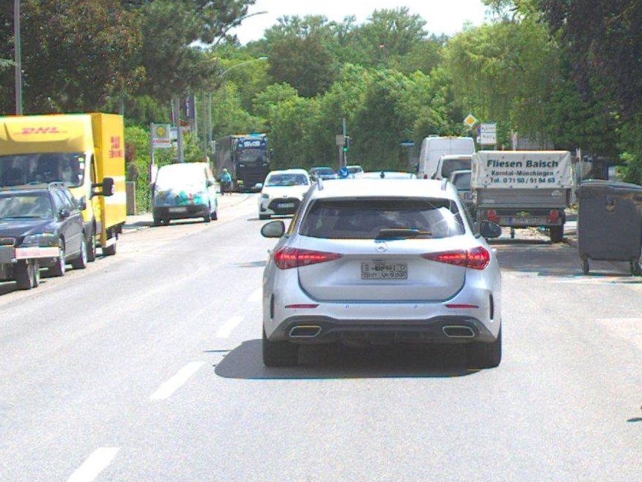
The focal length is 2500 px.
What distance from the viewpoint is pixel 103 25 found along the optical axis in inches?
2569

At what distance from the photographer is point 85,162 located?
155ft

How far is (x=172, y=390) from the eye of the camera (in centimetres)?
1723

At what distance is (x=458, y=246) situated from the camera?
17.7 meters

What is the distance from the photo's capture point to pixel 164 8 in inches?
2607

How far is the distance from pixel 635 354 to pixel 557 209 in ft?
94.4

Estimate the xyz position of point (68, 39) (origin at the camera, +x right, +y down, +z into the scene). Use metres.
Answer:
(-6.52, -5.19, 64.93)

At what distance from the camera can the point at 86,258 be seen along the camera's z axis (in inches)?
1554

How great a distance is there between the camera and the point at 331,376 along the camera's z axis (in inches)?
720

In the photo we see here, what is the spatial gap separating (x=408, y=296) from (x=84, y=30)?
1890 inches

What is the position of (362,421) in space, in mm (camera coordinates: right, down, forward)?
(249, 1077, 14994)

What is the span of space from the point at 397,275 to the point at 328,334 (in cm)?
68

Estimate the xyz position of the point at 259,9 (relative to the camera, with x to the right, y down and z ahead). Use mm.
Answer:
(-1824, -6742, 73439)

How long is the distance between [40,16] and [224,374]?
144 feet

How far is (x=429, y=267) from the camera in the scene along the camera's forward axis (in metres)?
17.8

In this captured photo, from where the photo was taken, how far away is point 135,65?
65.2 meters
